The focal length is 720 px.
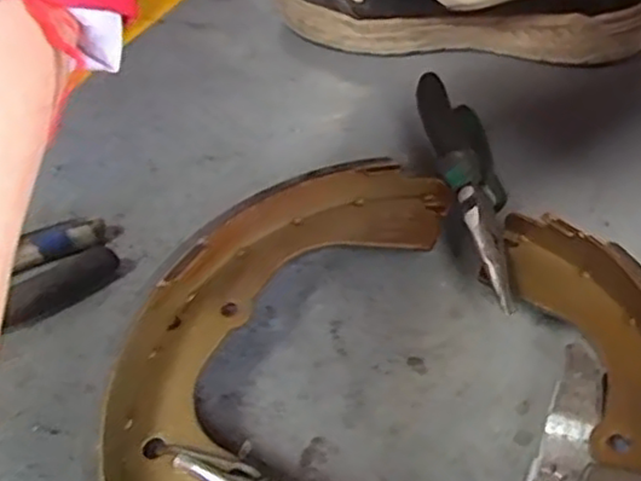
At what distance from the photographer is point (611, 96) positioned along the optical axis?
19.30 inches

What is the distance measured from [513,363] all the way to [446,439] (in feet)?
0.18

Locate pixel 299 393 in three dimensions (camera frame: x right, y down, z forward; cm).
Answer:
(-1.0, 7.7, 36.4)

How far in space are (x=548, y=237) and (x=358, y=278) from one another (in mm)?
106

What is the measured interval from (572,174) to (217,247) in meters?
0.23

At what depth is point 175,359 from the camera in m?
0.35

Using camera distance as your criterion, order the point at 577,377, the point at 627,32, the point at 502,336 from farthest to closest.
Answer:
1. the point at 627,32
2. the point at 502,336
3. the point at 577,377

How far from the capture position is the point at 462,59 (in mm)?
525

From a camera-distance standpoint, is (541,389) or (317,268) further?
(317,268)

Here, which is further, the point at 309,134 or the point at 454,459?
the point at 309,134

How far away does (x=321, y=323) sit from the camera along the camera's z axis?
38.9 centimetres

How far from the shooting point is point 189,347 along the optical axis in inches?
13.95

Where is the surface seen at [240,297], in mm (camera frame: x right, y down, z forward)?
(-40, 29, 371)

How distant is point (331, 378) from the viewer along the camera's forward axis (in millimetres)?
367

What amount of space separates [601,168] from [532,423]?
7.45 inches

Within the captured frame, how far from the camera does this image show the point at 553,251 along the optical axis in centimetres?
36.2

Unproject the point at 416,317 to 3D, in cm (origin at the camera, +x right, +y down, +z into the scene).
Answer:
(5.2, 4.1, 38.4)

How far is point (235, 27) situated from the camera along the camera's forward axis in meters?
0.60

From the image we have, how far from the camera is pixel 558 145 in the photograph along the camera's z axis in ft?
1.52

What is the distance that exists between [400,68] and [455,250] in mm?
183

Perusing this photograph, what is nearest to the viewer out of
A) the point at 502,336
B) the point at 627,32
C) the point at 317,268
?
the point at 502,336

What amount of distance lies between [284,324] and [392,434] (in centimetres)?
8.9
